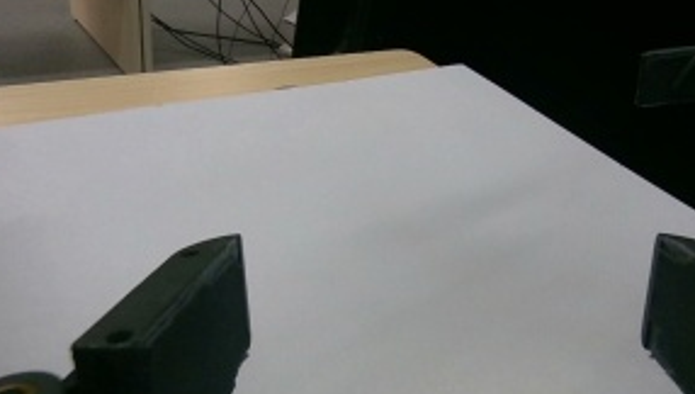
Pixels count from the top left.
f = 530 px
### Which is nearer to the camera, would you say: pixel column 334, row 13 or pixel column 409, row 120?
pixel column 409, row 120

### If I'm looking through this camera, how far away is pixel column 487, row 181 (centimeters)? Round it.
48

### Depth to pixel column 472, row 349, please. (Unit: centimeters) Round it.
32

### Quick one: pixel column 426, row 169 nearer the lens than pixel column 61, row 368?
No

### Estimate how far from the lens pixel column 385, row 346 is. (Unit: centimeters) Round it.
31

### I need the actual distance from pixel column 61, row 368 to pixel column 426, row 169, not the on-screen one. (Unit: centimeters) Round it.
32

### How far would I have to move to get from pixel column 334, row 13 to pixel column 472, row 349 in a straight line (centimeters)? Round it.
142

